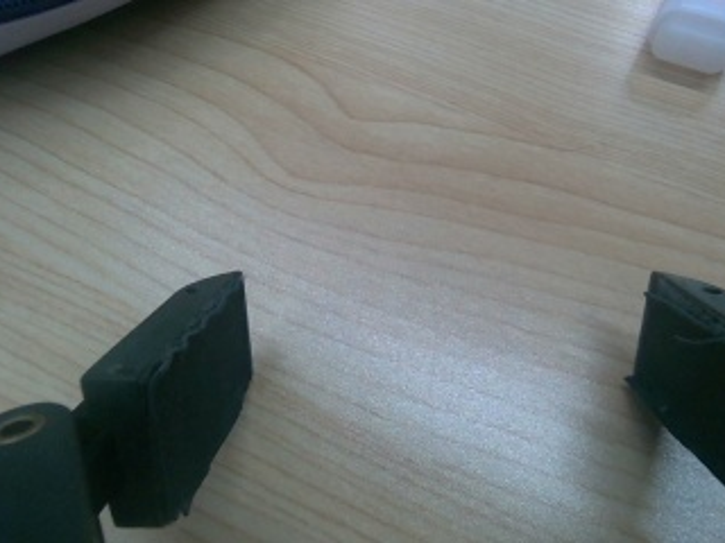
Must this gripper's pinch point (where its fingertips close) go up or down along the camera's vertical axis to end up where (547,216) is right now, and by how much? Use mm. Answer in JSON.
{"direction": "up", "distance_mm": 20}

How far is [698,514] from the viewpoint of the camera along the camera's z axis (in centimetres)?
8.5

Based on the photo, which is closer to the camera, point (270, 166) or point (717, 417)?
point (717, 417)

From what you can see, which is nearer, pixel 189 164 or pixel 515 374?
pixel 515 374

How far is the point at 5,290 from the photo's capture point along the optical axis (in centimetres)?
11.8

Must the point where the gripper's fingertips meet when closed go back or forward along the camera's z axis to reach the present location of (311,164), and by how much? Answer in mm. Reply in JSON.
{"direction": "forward", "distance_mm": 19}

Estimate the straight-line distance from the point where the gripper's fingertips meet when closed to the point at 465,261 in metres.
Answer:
0.011

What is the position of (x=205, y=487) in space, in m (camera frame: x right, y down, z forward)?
(-0.029, 0.040, 0.094)

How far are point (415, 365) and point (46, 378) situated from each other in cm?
7.7

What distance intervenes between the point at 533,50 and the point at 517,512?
12.9 centimetres

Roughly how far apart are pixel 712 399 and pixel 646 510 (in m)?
0.031

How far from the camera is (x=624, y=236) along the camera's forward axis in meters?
0.114

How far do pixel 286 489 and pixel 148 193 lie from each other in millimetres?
81

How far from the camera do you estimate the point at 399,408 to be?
99 mm

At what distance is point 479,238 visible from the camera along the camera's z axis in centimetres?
11.6

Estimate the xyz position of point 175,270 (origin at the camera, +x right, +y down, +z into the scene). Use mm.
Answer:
(-43, 0, 118)

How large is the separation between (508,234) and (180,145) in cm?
9.0

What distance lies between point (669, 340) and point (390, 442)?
0.174ft

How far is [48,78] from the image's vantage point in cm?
15.3

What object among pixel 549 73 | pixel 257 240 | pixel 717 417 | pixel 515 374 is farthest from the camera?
pixel 549 73

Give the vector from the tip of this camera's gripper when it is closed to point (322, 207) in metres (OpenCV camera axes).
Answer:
(-0.027, -0.022, 0.012)

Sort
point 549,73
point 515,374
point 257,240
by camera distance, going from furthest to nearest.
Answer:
1. point 549,73
2. point 257,240
3. point 515,374

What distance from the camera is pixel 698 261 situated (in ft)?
0.358

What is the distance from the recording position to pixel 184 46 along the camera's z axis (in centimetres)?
15.7

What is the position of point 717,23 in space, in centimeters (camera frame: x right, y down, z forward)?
(9.7, -6.8, 12.6)

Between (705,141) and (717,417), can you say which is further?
(705,141)

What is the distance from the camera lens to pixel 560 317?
0.345ft
